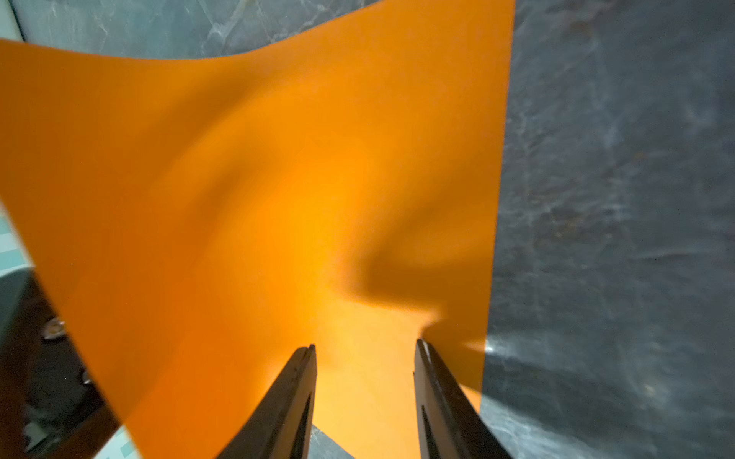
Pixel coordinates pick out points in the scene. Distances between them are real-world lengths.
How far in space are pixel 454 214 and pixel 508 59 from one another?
0.126 feet

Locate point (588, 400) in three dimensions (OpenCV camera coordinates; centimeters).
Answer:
(6.3, 4.6, 7.1)

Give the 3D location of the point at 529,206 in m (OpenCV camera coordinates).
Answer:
(0.044, -0.004, 0.067)

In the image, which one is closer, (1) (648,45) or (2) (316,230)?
(1) (648,45)

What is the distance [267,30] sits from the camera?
0.100 m

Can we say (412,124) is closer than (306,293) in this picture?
Yes

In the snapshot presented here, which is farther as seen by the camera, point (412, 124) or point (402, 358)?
point (402, 358)

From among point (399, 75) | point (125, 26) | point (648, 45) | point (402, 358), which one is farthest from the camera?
point (125, 26)

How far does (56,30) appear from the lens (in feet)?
0.808

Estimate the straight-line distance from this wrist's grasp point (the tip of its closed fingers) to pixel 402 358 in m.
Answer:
0.016

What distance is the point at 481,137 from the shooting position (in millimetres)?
68

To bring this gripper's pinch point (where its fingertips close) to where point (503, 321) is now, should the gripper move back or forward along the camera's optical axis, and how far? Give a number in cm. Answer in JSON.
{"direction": "back", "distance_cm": 1.7}

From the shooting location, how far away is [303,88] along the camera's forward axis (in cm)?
9.2

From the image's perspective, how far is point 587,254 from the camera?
63 mm

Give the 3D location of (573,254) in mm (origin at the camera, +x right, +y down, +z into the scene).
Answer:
(53, 8, 64)

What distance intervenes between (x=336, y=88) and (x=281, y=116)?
0.027 metres

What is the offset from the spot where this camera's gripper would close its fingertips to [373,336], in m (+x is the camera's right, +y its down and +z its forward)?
(0.004, -0.007, 0.011)

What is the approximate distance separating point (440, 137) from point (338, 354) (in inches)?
3.94

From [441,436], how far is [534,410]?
0.126ft

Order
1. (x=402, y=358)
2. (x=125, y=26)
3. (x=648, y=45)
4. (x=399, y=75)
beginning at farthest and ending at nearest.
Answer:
(x=125, y=26) > (x=402, y=358) > (x=399, y=75) > (x=648, y=45)

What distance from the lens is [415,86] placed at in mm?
74

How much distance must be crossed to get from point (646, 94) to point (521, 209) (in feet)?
0.100

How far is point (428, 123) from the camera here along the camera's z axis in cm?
7.4

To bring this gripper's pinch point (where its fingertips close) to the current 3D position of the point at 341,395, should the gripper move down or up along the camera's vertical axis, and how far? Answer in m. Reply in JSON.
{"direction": "down", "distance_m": 0.031}

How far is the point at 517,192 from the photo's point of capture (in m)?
0.068

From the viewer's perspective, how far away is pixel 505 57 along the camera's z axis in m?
0.062

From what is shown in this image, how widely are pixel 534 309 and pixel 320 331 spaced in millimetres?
89
